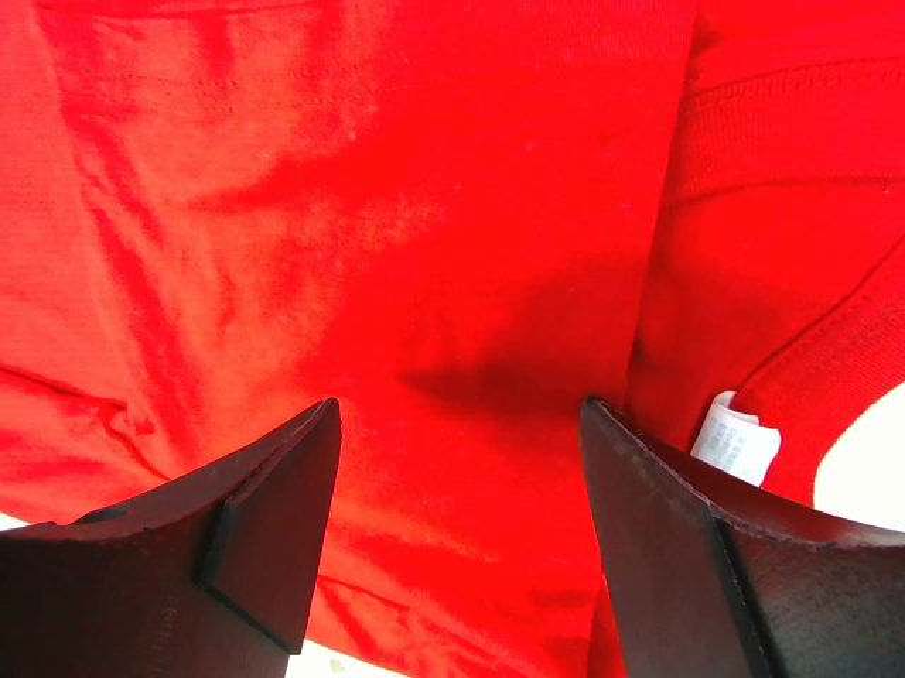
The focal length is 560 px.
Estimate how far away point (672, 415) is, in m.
0.144
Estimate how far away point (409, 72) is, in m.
0.125
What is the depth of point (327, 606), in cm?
22.7
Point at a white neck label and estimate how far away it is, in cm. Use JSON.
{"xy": [736, 438], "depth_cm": 13.5}
